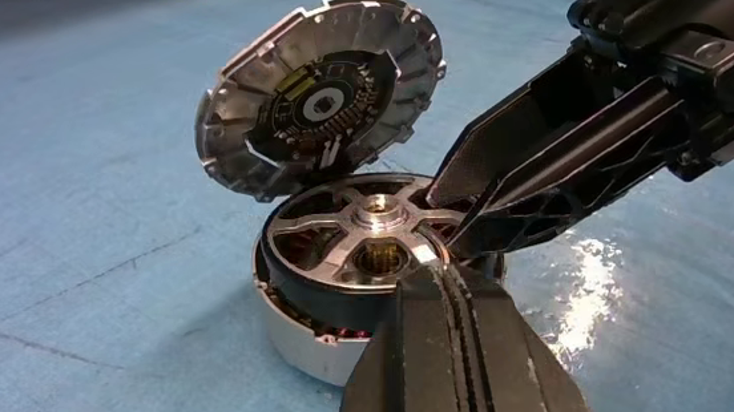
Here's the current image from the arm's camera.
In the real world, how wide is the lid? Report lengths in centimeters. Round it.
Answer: 9
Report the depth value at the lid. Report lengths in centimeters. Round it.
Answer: 17
